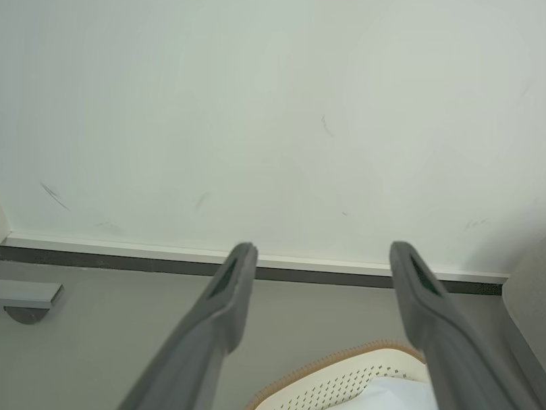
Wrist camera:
Q: camera to the surface at (312, 33) distance pls
Reply in plain English.
A: The surface at (312, 33) appears at a camera distance of 19.2 in.
Q: camera to the surface at (172, 3) distance pls
Reply in plain English.
A: The surface at (172, 3) appears at a camera distance of 18.9 in.
Q: camera to the surface at (534, 182) distance pls
Reply in plain English.
A: The surface at (534, 182) appears at a camera distance of 23.4 in.
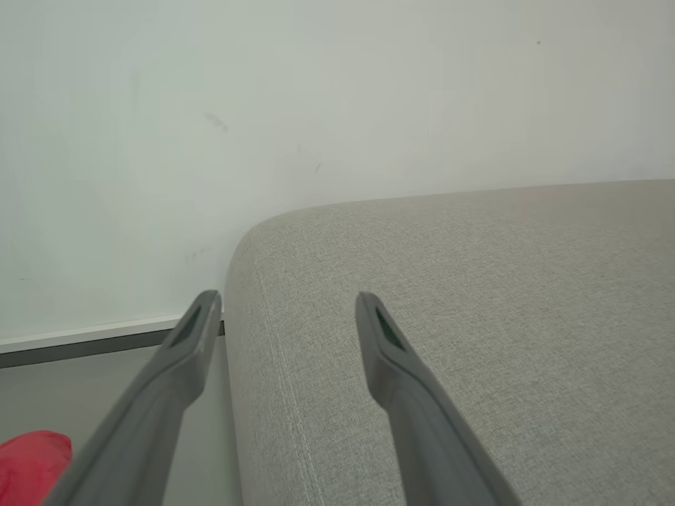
Q: camera to the surface at (622, 58) distance pls
Reply in plain English.
A: The surface at (622, 58) appears at a camera distance of 27.1 in.
Q: camera to the surface at (347, 479) distance pls
Reply in plain English.
A: The surface at (347, 479) appears at a camera distance of 7.2 in.
Q: camera to the surface at (190, 55) distance pls
Reply in plain English.
A: The surface at (190, 55) appears at a camera distance of 17.7 in.
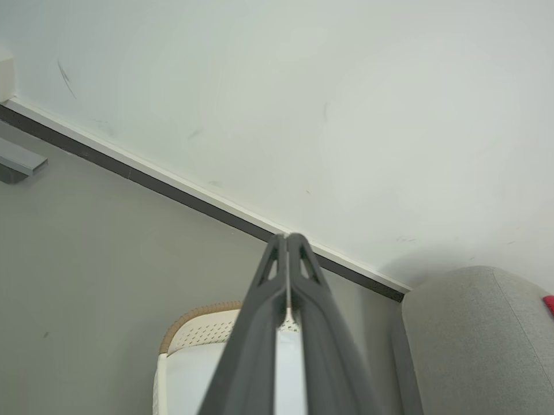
Q: camera to the surface at (490, 233) distance pls
Reply in plain English.
A: The surface at (490, 233) appears at a camera distance of 26.6 in.
Q: camera to the surface at (512, 113) distance pls
Reply in plain English.
A: The surface at (512, 113) appears at a camera distance of 19.8 in.
Q: camera to the surface at (277, 15) distance pls
Reply in plain English.
A: The surface at (277, 15) appears at a camera distance of 18.1 in.
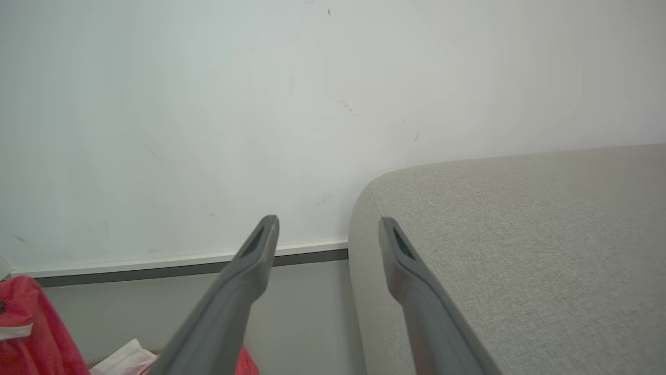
Q: camera to the surface at (370, 17) distance pls
Reply in plain English.
A: The surface at (370, 17) appears at a camera distance of 17.5 in.
Q: camera to the surface at (599, 210) distance pls
Reply in plain English.
A: The surface at (599, 210) appears at a camera distance of 10.3 in.
Q: camera to the surface at (181, 295) distance pls
Reply in plain English.
A: The surface at (181, 295) appears at a camera distance of 27.0 in.
